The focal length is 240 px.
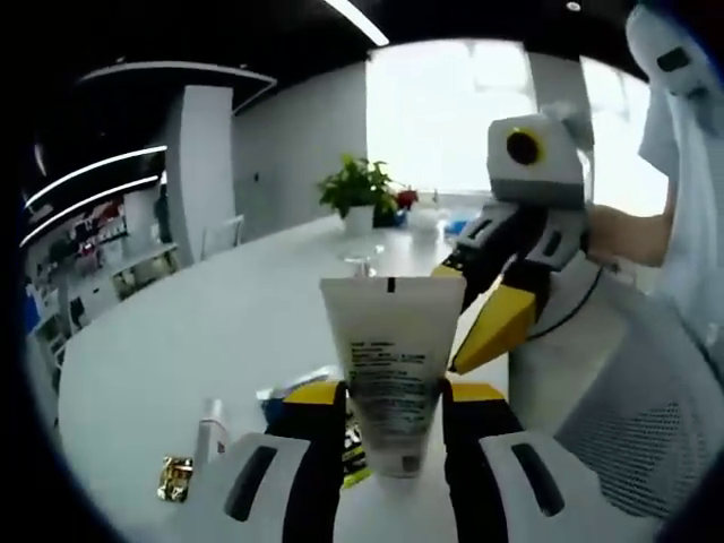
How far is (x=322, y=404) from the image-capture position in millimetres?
81

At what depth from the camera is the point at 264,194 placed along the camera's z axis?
2629 mm

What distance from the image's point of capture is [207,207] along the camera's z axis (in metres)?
1.977

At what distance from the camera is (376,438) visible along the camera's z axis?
107 mm

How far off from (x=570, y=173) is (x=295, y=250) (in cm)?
90.5

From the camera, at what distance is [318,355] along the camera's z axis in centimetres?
32.7

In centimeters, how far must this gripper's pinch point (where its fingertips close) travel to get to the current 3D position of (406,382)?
3.3

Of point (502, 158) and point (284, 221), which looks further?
point (284, 221)

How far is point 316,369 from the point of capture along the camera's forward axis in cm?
30.0

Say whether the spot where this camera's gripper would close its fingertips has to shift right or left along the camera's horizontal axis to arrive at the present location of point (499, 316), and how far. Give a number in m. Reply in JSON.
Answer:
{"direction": "right", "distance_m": 0.055}

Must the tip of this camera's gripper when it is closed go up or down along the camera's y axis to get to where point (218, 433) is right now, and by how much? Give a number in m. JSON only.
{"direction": "down", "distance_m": 0.113}

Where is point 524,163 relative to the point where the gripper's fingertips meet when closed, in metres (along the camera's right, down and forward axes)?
(0.093, -0.126, 0.001)

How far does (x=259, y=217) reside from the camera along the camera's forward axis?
9.101 ft

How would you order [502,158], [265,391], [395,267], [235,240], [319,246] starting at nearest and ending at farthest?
[502,158] < [265,391] < [395,267] < [319,246] < [235,240]

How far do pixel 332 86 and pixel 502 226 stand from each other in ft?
9.239

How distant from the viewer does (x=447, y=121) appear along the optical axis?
1804 mm

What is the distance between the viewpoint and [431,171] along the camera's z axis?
6.739ft

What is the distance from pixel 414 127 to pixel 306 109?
1.286 meters

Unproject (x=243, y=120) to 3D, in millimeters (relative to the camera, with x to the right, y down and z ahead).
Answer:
(-1940, -2159, 2309)

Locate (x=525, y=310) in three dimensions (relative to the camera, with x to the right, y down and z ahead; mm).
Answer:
(64, 15, 96)

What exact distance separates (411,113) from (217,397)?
2432 mm

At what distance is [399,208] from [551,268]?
112.5 cm

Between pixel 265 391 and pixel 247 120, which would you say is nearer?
pixel 265 391

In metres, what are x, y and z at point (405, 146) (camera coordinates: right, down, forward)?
(0.188, -1.261, 2.039)

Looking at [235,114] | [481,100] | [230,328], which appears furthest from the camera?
[235,114]

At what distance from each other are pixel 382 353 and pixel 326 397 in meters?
0.030

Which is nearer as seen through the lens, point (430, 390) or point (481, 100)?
point (430, 390)
